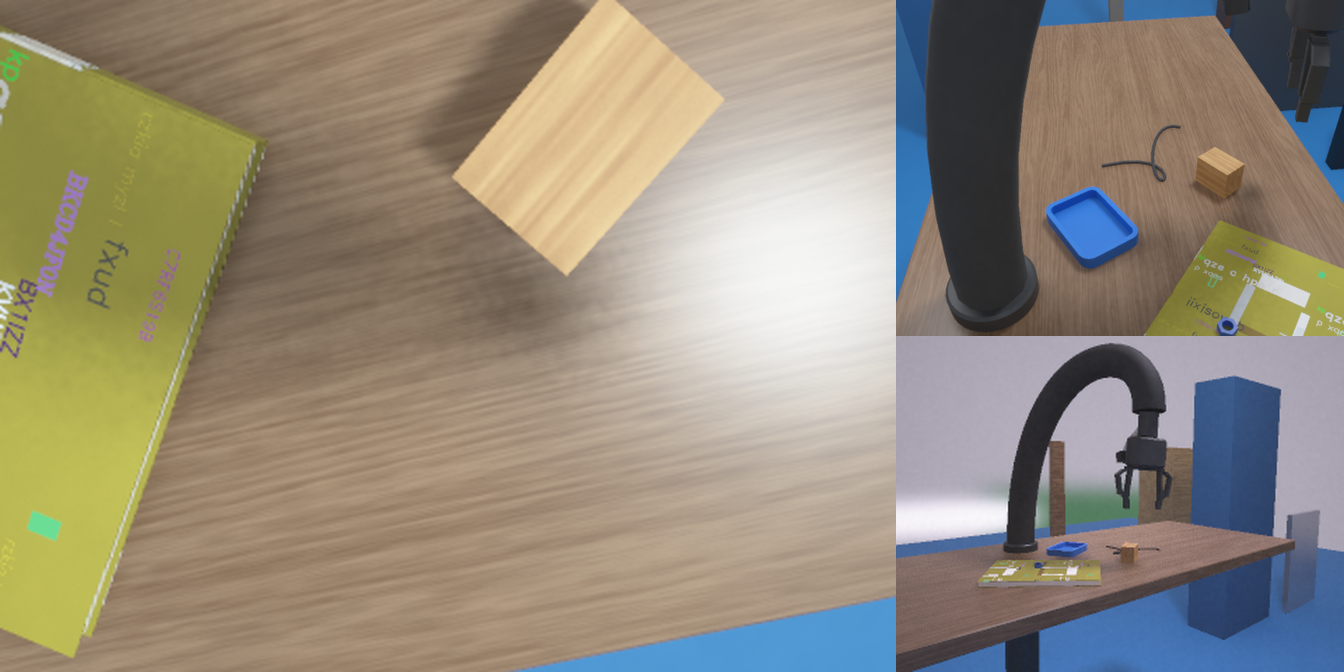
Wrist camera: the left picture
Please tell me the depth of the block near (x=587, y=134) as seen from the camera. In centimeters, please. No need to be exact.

~18 centimeters

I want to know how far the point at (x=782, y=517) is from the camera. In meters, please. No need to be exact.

~0.24 meters

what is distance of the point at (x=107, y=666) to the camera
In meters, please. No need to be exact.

~0.27 meters

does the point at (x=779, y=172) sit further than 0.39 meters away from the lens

no

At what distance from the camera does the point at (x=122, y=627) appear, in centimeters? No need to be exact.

~27 centimeters

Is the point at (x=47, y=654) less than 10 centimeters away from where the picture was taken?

no

